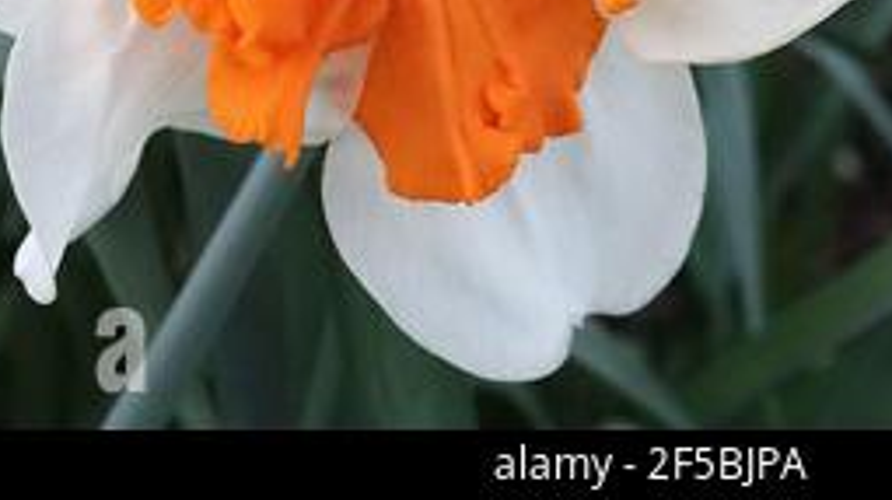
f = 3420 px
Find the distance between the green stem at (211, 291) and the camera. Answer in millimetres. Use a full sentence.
Along the camera's viewing axis, the green stem at (211, 291) is 295mm out.
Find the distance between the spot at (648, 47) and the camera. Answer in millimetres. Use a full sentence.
Along the camera's viewing axis, the spot at (648, 47) is 280mm out.
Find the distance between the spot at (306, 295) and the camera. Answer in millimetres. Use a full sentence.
Along the camera's viewing axis, the spot at (306, 295) is 376mm out.
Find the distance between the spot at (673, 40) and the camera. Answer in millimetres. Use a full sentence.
Along the camera's viewing axis, the spot at (673, 40) is 278mm out.
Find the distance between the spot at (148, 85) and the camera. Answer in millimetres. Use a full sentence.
Along the camera's viewing axis, the spot at (148, 85) is 280mm out.
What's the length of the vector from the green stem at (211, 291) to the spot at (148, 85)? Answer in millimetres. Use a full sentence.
The distance of the green stem at (211, 291) from the spot at (148, 85) is about 24mm.
